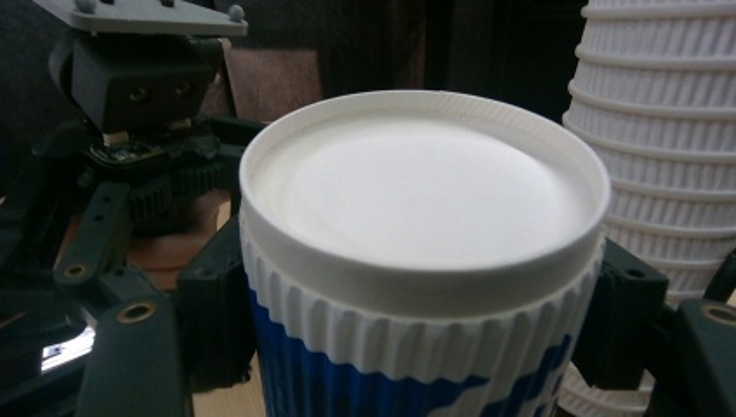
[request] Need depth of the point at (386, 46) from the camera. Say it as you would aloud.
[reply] One hundred thirty-one centimetres.
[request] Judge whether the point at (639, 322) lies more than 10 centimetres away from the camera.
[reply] No.
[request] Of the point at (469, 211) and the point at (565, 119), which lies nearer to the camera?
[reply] The point at (469, 211).
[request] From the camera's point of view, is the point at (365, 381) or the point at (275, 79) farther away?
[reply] The point at (275, 79).
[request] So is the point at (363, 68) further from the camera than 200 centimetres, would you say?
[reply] No.
